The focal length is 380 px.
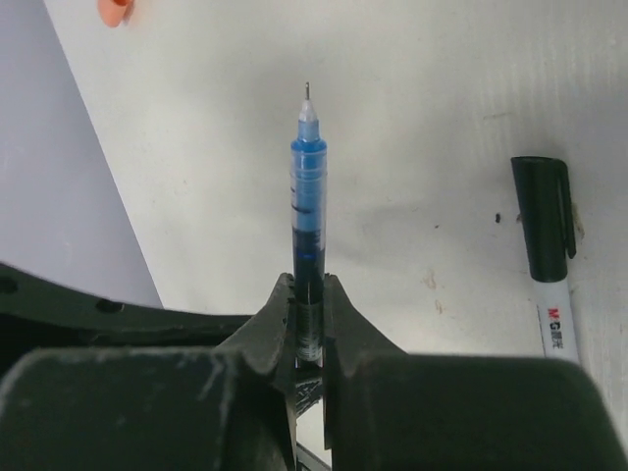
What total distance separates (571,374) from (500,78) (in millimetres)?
115

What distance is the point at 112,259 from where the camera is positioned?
2.171 feet

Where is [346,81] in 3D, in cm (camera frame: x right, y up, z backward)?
(1.4, 7.0, -17.0)

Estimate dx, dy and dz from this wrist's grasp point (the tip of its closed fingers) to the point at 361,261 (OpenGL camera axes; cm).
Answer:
(2.6, 0.5, -5.7)

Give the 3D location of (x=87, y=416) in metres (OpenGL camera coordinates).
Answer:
(-0.019, -0.015, -0.031)

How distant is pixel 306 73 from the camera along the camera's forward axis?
187 mm

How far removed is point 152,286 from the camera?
70.7 cm

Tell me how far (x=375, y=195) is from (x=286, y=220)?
83 millimetres

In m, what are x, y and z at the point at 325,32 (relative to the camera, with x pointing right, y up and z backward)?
(0.004, 0.092, -0.169)

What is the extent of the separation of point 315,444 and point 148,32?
384mm

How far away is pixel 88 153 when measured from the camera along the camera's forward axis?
2.071ft

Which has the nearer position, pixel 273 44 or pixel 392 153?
pixel 392 153

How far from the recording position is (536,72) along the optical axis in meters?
0.114

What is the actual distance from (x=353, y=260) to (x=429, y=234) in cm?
5.6

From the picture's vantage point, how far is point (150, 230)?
51.8 centimetres

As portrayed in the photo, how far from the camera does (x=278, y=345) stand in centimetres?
8.0

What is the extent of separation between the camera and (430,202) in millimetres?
160

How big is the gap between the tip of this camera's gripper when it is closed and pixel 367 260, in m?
0.061

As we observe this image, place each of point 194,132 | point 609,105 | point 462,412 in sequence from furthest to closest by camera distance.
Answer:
point 194,132
point 609,105
point 462,412

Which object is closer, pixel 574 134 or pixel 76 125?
pixel 574 134

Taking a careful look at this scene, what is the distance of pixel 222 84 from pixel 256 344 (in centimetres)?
21.4

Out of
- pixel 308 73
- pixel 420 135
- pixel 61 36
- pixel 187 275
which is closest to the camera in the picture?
pixel 420 135

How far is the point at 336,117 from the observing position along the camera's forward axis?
18.3cm

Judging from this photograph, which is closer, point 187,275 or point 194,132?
point 194,132

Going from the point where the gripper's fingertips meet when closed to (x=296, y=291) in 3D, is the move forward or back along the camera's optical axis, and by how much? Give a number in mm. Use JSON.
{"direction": "back", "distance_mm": 29}

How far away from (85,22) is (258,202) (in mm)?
337

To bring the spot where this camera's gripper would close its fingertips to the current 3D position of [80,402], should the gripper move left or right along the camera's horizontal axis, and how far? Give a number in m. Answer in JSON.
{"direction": "left", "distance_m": 0.018}
